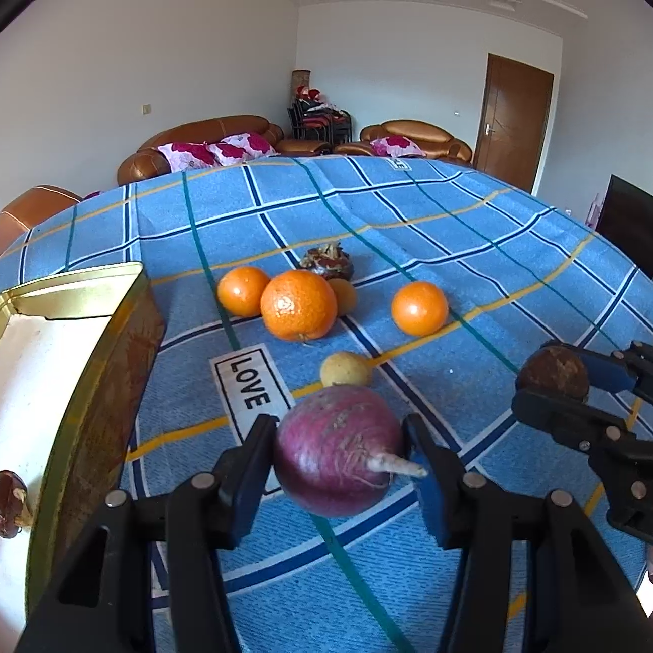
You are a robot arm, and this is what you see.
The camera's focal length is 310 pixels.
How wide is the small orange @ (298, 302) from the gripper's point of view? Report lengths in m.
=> 0.045
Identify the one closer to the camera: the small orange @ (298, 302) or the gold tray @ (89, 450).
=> gold tray
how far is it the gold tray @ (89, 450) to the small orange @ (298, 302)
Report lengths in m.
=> 0.135
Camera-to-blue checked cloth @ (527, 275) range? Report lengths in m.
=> 0.285
